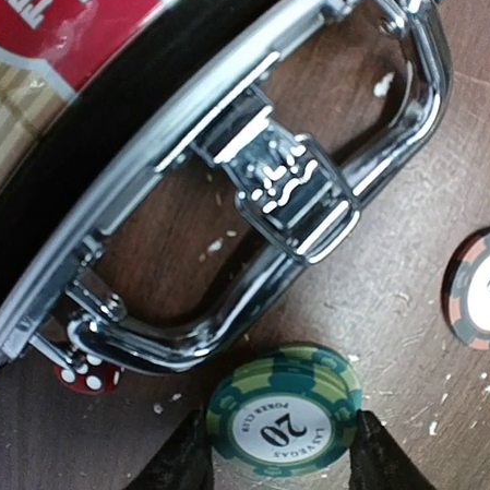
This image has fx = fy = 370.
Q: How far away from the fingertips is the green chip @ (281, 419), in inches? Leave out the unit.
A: 0.5
